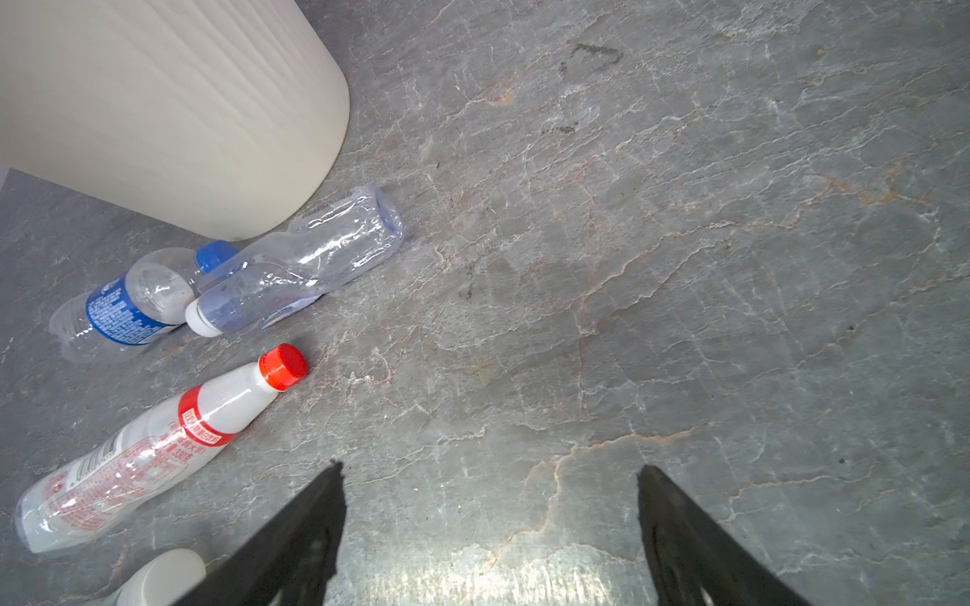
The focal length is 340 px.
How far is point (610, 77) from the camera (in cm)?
26.7
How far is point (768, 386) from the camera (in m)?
0.188
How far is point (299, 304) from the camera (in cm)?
26.8
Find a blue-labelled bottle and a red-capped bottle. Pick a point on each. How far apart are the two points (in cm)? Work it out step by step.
Blue-labelled bottle: pixel (125, 309), depth ≈ 28.0 cm
Red-capped bottle: pixel (142, 451), depth ≈ 23.4 cm
Gap in the image plane ≈ 10.8 cm
Depth gap = 28.0 − 23.4 = 4.6 cm
Straight-line distance = √(gap in the image plane² + depth gap²) = √(10.8² + 4.6²) = 11.7 cm
